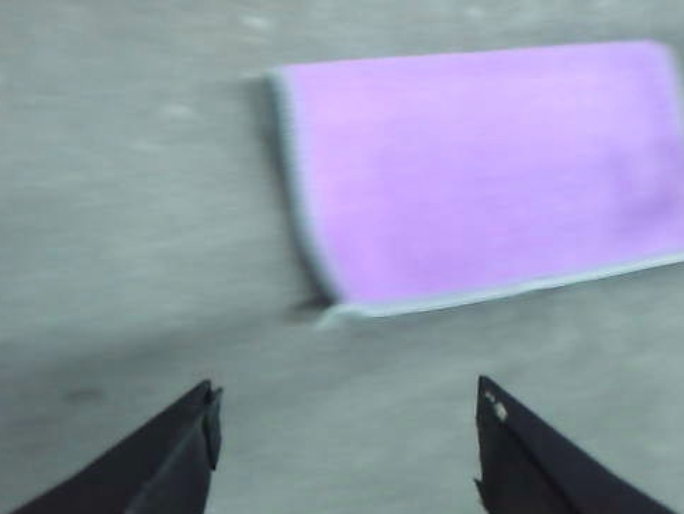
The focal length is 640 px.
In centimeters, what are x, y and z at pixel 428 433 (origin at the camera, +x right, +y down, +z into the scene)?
(3.6, 7.4, 27.0)

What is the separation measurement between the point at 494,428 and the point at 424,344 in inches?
6.81

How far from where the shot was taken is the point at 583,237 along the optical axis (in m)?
0.326

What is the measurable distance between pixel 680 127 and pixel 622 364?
0.158 m

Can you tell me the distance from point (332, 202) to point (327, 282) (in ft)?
0.117

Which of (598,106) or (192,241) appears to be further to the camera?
(598,106)

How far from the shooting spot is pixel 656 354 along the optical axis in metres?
0.318

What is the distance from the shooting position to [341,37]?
0.329 metres

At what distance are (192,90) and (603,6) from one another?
0.889 feet

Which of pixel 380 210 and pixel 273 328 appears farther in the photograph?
pixel 380 210

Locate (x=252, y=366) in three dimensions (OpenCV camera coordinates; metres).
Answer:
(-0.036, 0.044, 0.257)

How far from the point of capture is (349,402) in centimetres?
26.4

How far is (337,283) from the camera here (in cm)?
27.1

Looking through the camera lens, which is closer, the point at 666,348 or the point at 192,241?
the point at 192,241

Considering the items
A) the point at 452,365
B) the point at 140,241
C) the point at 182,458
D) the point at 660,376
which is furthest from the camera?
the point at 660,376

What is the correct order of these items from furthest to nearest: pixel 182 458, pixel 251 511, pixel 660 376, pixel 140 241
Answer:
pixel 660 376 → pixel 140 241 → pixel 251 511 → pixel 182 458

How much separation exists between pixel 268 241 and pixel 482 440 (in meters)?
0.175

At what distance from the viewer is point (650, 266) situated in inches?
13.23

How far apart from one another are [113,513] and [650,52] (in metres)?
0.402

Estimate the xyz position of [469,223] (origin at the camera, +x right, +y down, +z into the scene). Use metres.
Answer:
(0.061, -0.016, 0.305)

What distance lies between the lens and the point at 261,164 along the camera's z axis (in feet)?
0.949

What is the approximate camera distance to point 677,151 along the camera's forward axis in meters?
0.369

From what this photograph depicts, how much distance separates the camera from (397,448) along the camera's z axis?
26.4 centimetres
